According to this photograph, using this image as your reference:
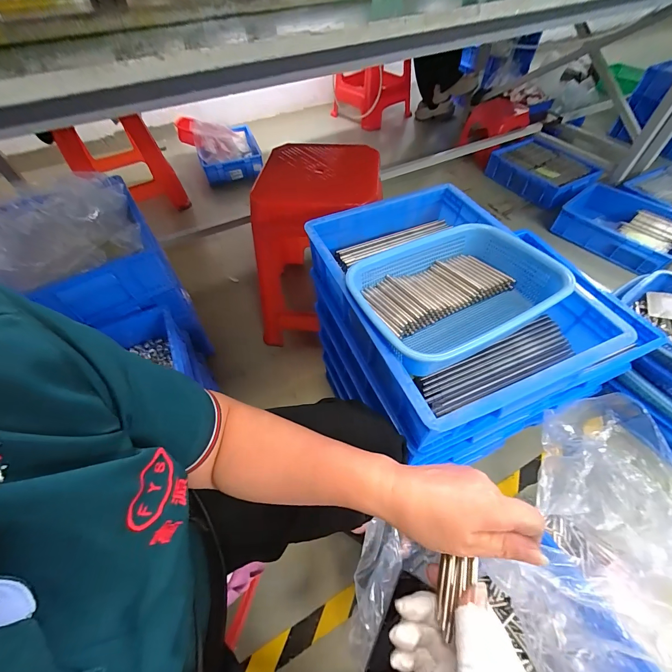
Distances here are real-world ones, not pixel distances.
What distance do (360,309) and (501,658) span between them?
0.331m

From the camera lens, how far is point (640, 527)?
628 mm

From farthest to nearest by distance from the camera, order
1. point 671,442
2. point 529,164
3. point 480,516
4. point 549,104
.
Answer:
point 549,104
point 529,164
point 671,442
point 480,516

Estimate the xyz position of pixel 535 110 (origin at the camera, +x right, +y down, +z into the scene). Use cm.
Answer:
(116.2, -131.4, 181.6)

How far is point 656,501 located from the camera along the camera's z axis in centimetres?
66.7

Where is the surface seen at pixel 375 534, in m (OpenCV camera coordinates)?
(0.075, 0.379, 0.596)

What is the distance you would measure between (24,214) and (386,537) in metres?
1.064

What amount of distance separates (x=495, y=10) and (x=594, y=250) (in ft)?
3.361

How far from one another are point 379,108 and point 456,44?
147.6 cm

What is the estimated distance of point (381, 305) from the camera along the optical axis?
1.537ft

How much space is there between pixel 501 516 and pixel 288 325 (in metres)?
0.741

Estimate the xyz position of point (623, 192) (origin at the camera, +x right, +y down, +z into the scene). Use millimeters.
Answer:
(1190, -596, 1292)

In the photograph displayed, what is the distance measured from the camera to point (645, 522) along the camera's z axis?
63.3 cm

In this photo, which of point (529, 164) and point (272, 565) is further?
point (529, 164)

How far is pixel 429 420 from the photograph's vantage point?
33.7 cm

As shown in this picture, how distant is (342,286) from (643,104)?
2.451 metres

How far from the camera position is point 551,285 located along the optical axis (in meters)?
0.458

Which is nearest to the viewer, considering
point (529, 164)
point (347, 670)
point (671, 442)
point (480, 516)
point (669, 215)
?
point (480, 516)

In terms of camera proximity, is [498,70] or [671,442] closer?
[671,442]

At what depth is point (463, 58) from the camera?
1924 mm

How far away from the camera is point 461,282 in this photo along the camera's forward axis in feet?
1.712

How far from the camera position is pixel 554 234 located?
129.4 cm
